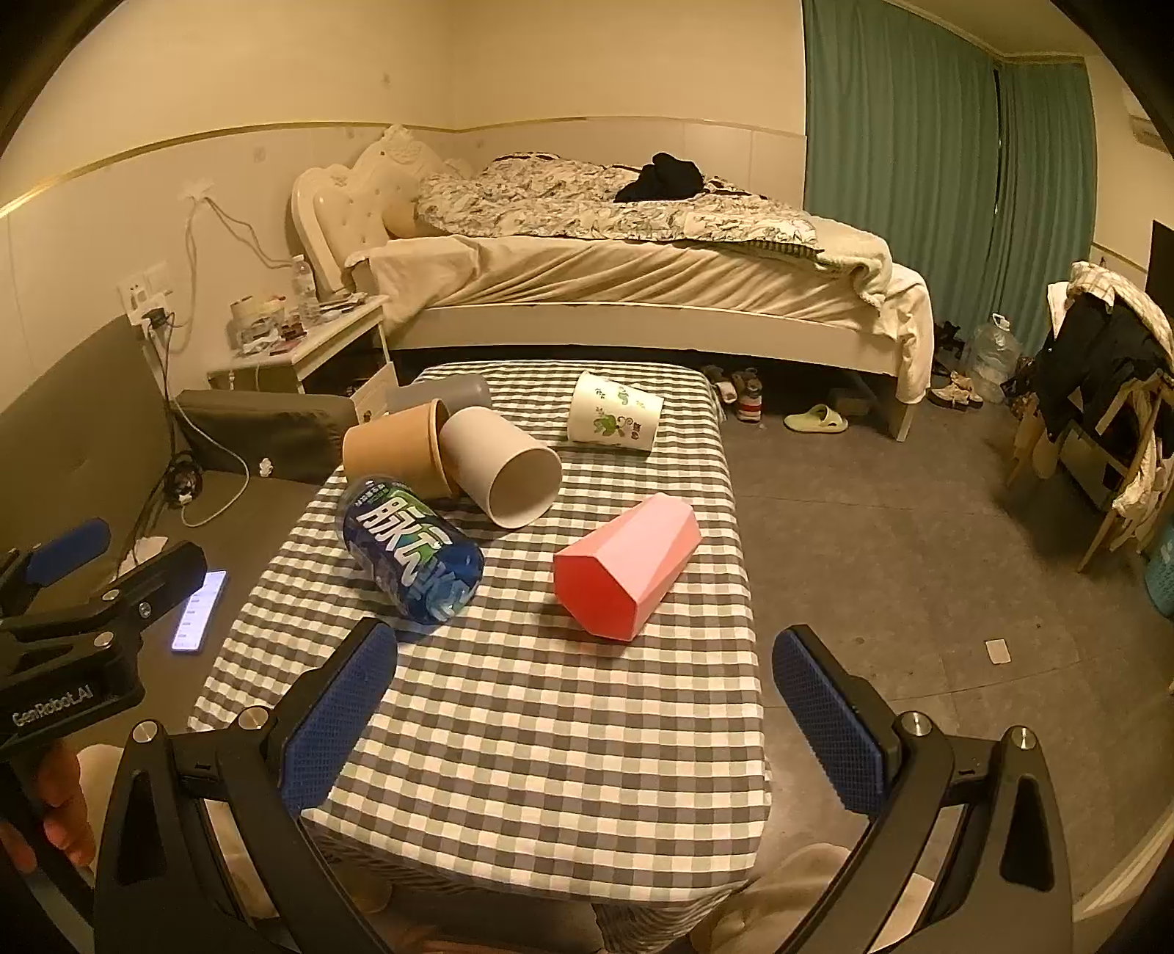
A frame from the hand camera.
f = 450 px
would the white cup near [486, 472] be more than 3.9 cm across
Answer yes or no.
yes
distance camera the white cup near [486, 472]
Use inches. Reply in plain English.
The z-distance from the camera to the white cup near [486, 472] is 12.7 in.
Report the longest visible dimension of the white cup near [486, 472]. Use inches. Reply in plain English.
In the real world, the longest dimension of the white cup near [486, 472] is about 4.4 in.
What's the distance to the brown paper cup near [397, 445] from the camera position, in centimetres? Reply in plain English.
The brown paper cup near [397, 445] sits 33.2 cm from the camera.
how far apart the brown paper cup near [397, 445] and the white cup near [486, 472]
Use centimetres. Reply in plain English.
The straight-line distance between the brown paper cup near [397, 445] and the white cup near [486, 472] is 8.0 cm.
